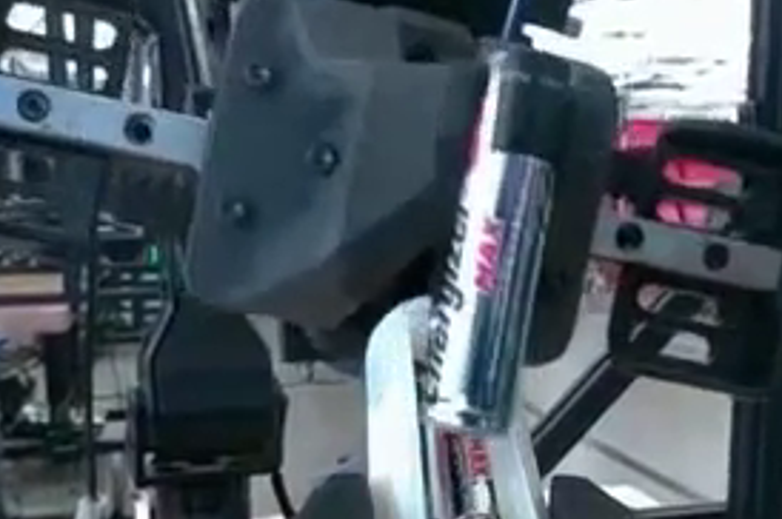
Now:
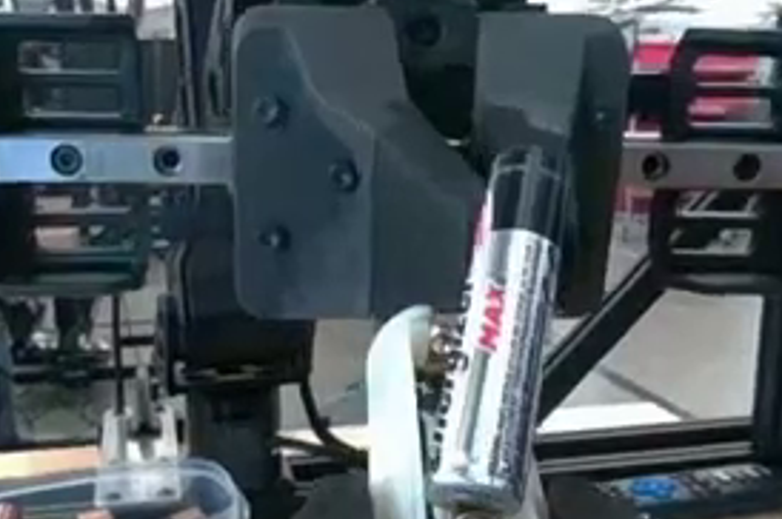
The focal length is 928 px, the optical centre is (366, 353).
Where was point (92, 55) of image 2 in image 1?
moved
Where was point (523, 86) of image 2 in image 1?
moved
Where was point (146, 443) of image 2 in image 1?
out of view
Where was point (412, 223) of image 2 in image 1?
moved
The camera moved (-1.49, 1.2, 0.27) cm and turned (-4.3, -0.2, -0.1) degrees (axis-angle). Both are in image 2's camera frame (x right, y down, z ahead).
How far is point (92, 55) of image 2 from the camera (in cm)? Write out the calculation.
Same point in image 1: it moved, so can't triangulate
Estimated depth ≈ 19.3 cm
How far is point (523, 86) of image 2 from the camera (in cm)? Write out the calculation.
Same point in image 1: it moved, so can't triangulate
Estimated depth ≈ 18.5 cm
